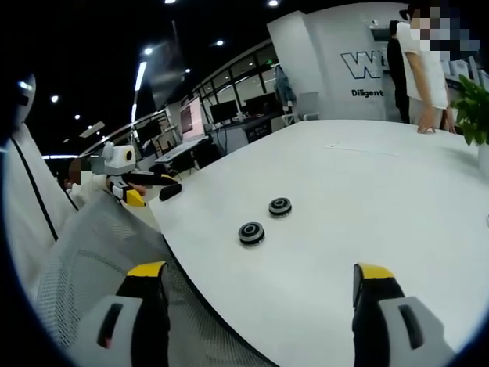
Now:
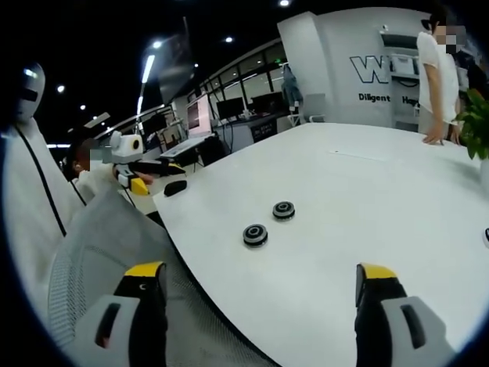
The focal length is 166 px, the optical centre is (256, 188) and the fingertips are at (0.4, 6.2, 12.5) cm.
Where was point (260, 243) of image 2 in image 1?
[256, 241]
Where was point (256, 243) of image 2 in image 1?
[252, 242]
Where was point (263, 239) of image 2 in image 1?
[259, 237]
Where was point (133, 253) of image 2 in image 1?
[128, 256]
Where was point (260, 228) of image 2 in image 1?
[256, 226]
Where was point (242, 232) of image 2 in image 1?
[237, 231]
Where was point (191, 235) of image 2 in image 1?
[186, 239]
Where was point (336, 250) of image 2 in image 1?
[335, 245]
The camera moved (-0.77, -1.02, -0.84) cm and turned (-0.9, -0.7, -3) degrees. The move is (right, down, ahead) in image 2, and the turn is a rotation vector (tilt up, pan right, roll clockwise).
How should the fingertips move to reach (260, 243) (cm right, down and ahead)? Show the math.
Match in image 1: (256, 241)
Lens distortion: small
With the camera's turn undone = (256, 241) rotated by (0.9, 0.7, 3) degrees = (255, 238)
Parallax in x = 255 − 260 = -5 px, too small to triangulate
Depth ≈ 26.5 cm
Right of the camera ≈ 0.7 cm
Down from the camera ≈ 9.1 cm
From the fingertips = (right, down, depth) − fingertips = (0.7, 9.1, 26.5) − (0.4, 6.2, 12.5) = (0.3, 2.9, 14.0) cm
Between the fingers? no
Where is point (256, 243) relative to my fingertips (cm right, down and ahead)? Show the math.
Match in image 1: (252, 242)
Lens distortion: small
With the camera's turn undone = (252, 242) rotated by (0.9, 0.7, 3) degrees = (251, 239)
Parallax in x = 251 − 256 = -5 px, too small to triangulate
Depth ≈ 26.3 cm
Right of the camera ≈ -0.1 cm
Down from the camera ≈ 9.2 cm
From the fingertips = (right, down, depth) − fingertips = (-0.1, 9.2, 26.3) − (0.4, 6.2, 12.5) = (-0.5, 3.0, 13.8) cm
Between the fingers? no
